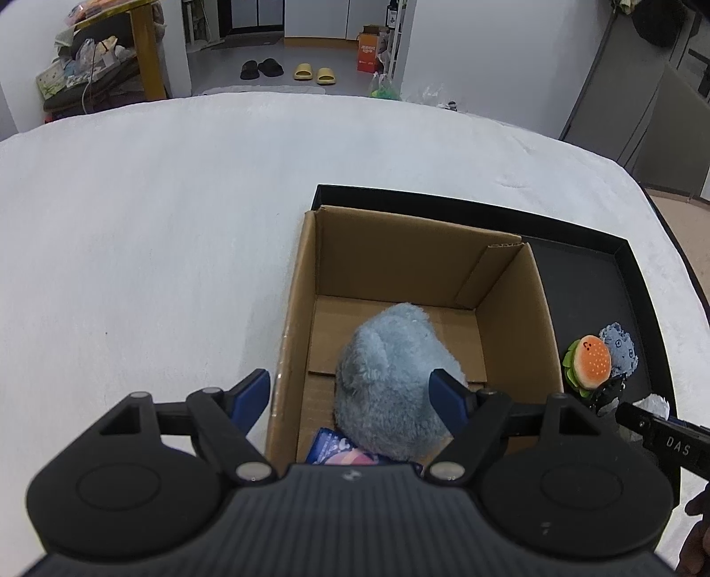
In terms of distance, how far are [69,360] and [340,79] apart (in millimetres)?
1846

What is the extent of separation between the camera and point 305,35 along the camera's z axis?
1900 millimetres

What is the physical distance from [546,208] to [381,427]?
38.9cm

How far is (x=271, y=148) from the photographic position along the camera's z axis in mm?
405

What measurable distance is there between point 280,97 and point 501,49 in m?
1.155

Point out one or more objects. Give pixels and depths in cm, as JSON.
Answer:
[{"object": "pink-and-blue printed packet", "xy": [337, 448], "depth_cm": 17.8}, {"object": "open brown cardboard box", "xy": [400, 249], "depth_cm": 21.3}, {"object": "white fleecy table cover", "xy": [133, 222], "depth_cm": 31.7}, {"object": "shallow black rectangular tray", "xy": [590, 284], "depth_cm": 31.0}, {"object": "fluffy grey-blue plush toy", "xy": [391, 355], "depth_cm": 17.1}]

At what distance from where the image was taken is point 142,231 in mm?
310

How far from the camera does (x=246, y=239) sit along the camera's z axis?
312 millimetres

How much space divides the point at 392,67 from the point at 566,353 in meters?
1.593

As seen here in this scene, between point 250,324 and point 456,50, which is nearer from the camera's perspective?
point 250,324

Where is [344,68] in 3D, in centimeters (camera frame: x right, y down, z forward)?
(-4.4, -135.8, 166.4)

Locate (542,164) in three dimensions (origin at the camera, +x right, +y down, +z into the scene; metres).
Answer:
(0.323, -0.218, 0.462)

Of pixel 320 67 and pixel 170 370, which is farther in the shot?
pixel 320 67

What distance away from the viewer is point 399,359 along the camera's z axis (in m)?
0.170

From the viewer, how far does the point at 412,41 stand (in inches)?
41.46

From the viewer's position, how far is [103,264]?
0.922 ft

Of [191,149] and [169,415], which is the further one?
[191,149]

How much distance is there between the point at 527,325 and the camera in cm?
19.2
